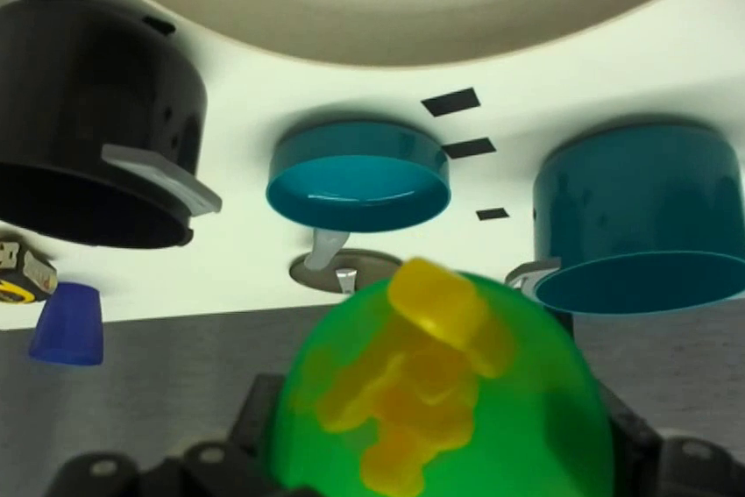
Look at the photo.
Question: Planning a pinch grasp on the blue cup at <65, 344>: how wide is it? Answer in a sentence.
Answer: The real width of the blue cup at <65, 344> is roughly 5.7 cm.

Question: What distance separates the translucent green bowl from the camera? Answer in a sentence.
Answer: The translucent green bowl is at a depth of 15.4 cm.

Question: Who's farther from the camera here, the teal pot at <642, 224> or the blue cup at <65, 344>? Answer in a sentence.
Answer: Comparing the blue cup at <65, 344> and the teal pot at <642, 224>, the more distant object is the blue cup.

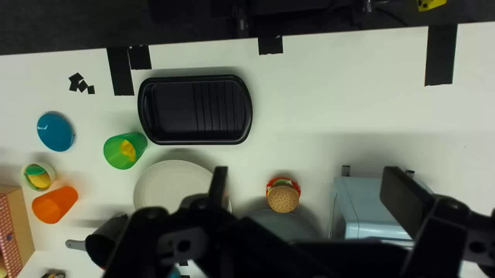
Question: Planning a pinch grasp on the black tray: how wide is it? Answer in a sentence.
Answer: The real width of the black tray is roughly 15.0 cm.

Question: What distance separates the black tray from the camera? Tell me briefly.
Answer: The black tray is at a depth of 63.9 cm.

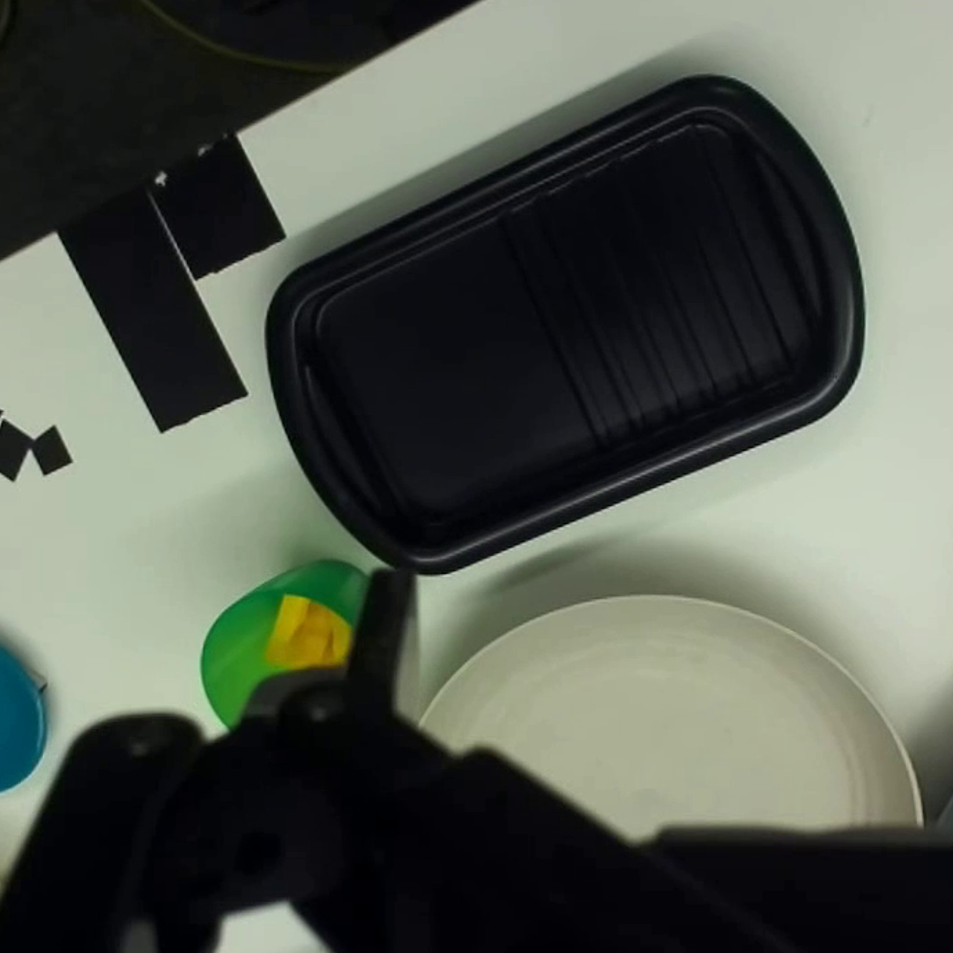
Question: What distance separates the black tray from the camera? Tell me briefly.
Answer: The black tray is at a depth of 45.8 cm.

